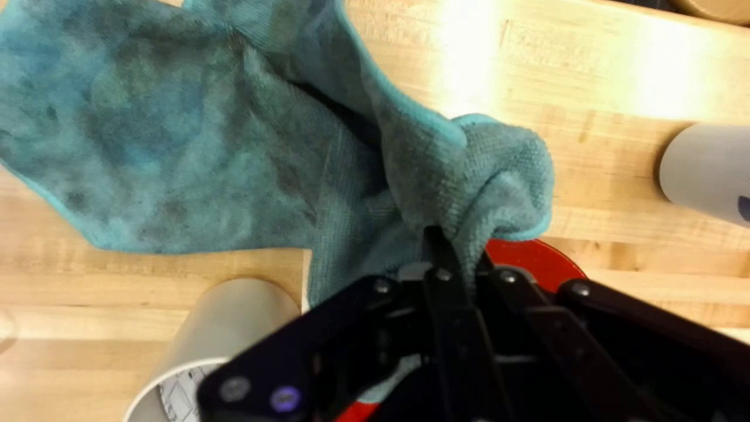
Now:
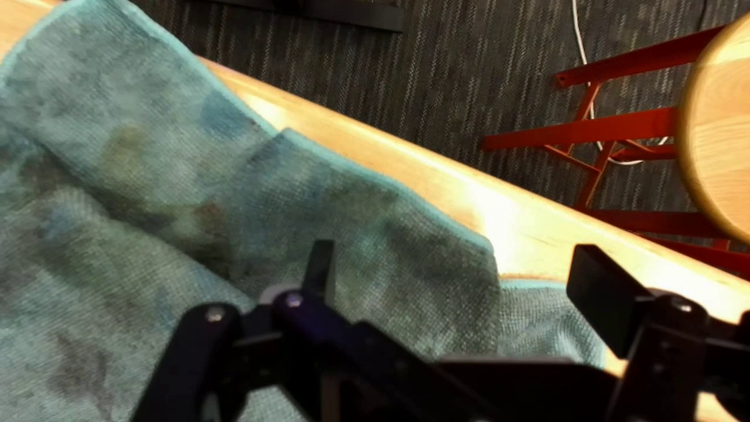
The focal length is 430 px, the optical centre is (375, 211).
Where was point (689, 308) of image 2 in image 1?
on the gripper
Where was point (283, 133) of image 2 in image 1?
out of view
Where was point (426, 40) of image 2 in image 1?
out of view
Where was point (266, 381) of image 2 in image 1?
on the gripper
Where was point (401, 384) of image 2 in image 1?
on the gripper
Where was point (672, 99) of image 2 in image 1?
out of view
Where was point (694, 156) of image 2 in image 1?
out of view
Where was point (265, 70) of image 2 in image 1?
out of view
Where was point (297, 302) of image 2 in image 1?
on the gripper
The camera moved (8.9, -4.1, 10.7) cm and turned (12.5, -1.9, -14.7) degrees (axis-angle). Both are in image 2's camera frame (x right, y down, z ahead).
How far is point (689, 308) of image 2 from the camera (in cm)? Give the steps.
Same point in image 1: it moves with the camera, so can't triangulate
Estimated depth: about 11.2 cm
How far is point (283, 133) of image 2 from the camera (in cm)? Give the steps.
Same point in image 1: out of view, so can't triangulate
Estimated depth: about 17.0 cm
